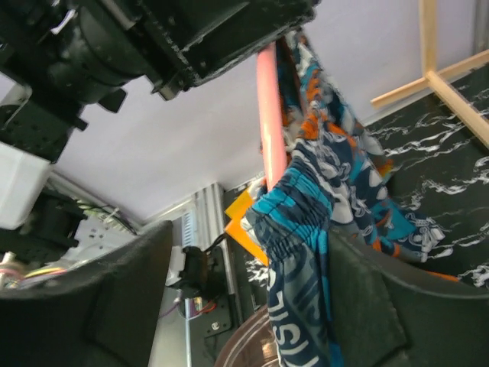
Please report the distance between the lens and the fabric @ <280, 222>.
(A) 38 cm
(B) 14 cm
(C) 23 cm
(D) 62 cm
B
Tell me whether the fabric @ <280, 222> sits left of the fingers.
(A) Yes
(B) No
B
